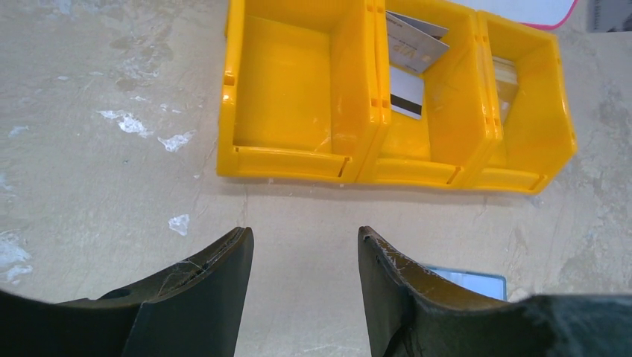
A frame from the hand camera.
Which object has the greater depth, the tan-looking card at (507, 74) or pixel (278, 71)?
the tan-looking card at (507, 74)

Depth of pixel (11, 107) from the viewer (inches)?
9.2 inches

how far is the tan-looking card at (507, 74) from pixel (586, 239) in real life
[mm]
254 millimetres

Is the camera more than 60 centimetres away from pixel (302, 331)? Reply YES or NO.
NO

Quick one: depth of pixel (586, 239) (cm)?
43.1 centimetres

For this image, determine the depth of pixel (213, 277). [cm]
9.1 centimetres

